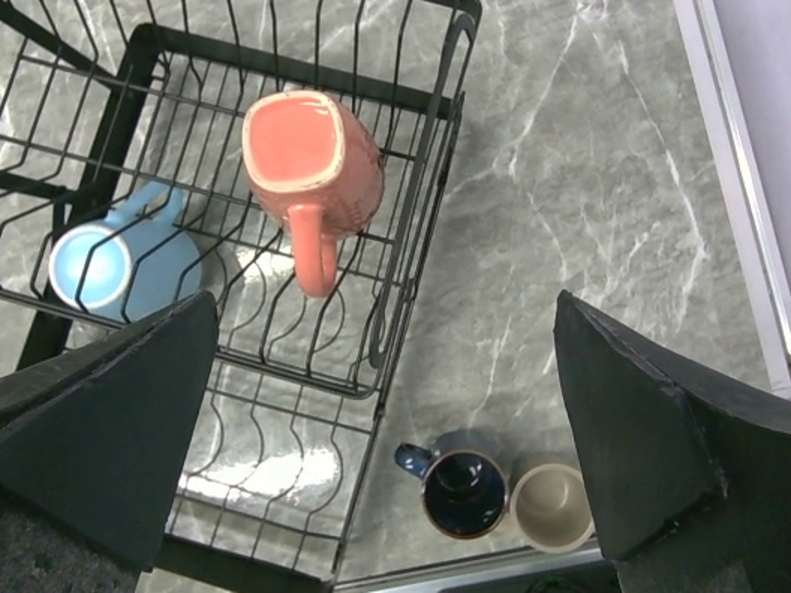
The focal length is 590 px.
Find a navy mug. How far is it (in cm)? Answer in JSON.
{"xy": [466, 487], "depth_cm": 45.7}
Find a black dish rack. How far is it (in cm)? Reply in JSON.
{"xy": [107, 38], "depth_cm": 55.3}
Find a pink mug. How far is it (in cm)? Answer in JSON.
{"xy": [312, 157], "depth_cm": 24.3}
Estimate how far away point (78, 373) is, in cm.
9.2
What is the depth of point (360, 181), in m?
0.270
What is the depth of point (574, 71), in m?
0.538
